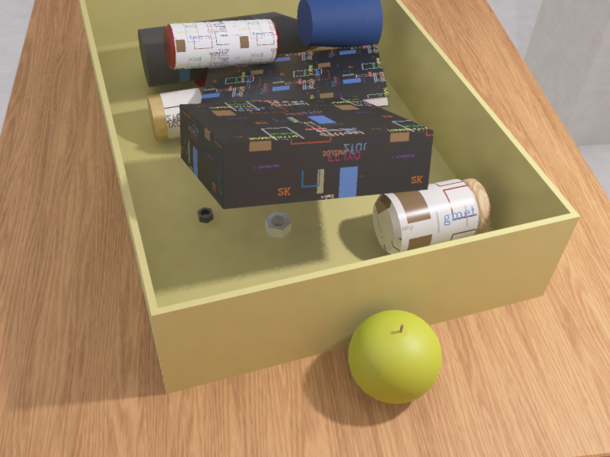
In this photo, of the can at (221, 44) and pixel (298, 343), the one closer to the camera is pixel (298, 343).
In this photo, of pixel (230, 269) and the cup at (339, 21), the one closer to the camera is pixel (230, 269).
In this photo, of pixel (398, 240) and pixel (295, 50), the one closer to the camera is pixel (398, 240).
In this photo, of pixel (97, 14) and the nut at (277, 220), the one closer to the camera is the nut at (277, 220).
